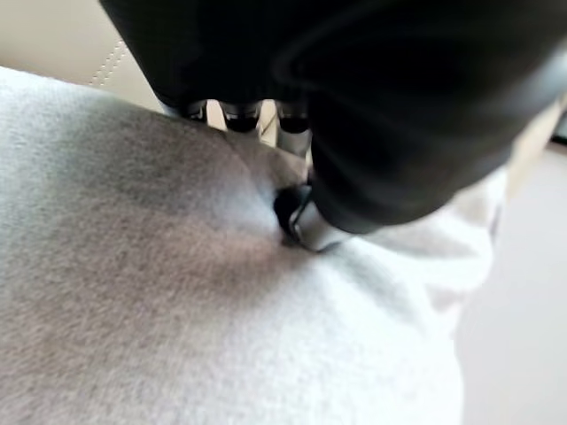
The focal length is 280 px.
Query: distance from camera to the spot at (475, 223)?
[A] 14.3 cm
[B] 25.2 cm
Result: [A] 14.3 cm
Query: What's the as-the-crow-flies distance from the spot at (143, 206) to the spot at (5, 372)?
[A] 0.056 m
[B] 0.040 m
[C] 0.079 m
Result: [A] 0.056 m
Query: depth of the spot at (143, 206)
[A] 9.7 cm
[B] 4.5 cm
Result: [A] 9.7 cm
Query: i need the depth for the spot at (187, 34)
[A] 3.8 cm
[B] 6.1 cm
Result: [B] 6.1 cm
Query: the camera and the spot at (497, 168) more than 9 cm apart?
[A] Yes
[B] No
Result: [B] No
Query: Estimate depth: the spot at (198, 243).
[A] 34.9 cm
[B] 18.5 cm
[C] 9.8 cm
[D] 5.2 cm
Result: [C] 9.8 cm
